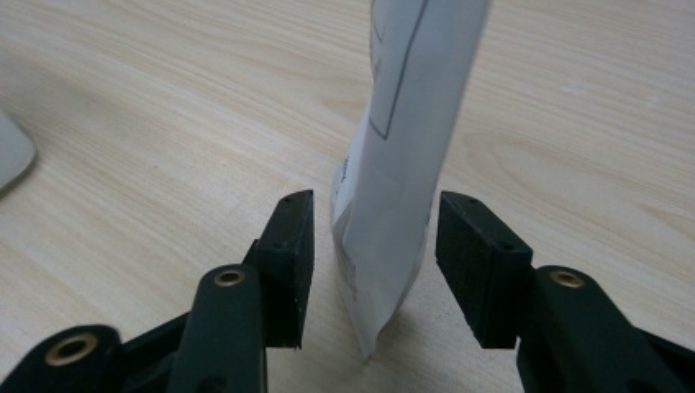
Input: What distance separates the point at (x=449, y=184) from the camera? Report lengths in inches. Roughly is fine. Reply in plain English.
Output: In this image, the depth of the point at (x=449, y=184) is roughly 6 inches.
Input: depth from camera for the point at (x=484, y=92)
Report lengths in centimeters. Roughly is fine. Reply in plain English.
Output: From the viewpoint of this photo, the point at (x=484, y=92) is 20 centimeters away.
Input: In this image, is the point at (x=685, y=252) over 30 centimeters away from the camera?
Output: No.
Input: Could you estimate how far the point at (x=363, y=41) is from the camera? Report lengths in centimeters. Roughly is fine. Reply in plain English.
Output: Measured from the camera, the point at (x=363, y=41) is 22 centimeters away.
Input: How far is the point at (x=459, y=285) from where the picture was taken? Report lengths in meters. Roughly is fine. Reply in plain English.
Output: The estimated depth of the point at (x=459, y=285) from the camera is 0.09 meters.
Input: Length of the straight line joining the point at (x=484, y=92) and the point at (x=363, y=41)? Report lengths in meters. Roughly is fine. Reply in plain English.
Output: The point at (x=484, y=92) and the point at (x=363, y=41) are 0.08 meters apart.
